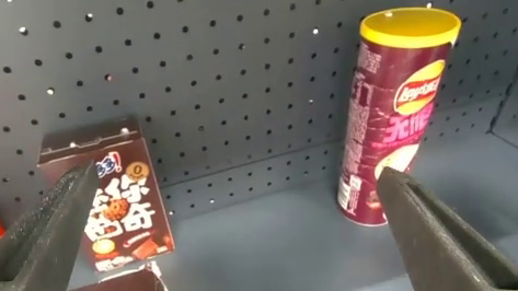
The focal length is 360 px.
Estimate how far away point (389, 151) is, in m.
0.328
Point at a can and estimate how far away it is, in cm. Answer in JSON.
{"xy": [407, 34], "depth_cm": 26.7}
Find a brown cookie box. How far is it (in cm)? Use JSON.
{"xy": [127, 235], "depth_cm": 36.9}
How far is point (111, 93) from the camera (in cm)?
32.2
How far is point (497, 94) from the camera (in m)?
0.482
